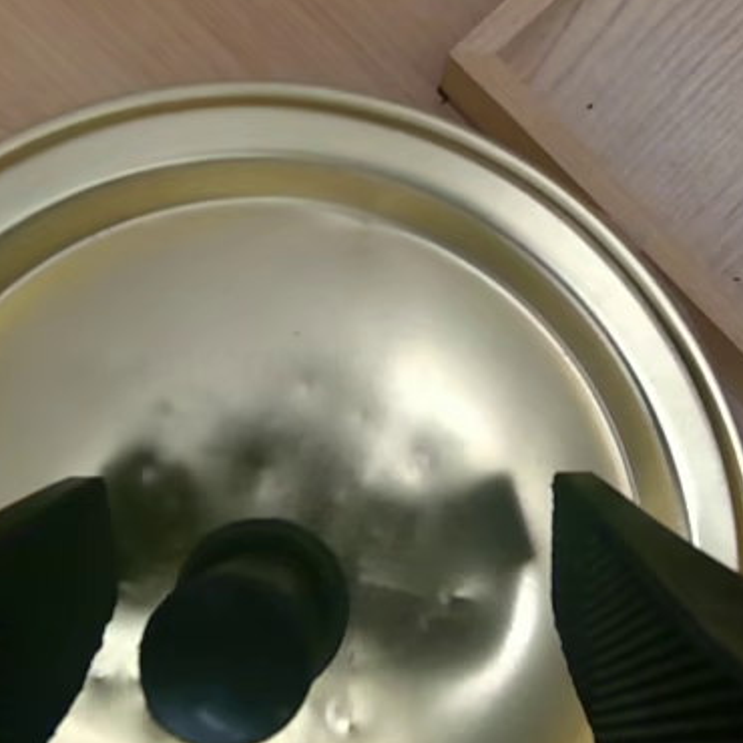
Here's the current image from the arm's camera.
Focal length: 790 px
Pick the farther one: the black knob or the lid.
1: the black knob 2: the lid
2
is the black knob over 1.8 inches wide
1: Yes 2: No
2
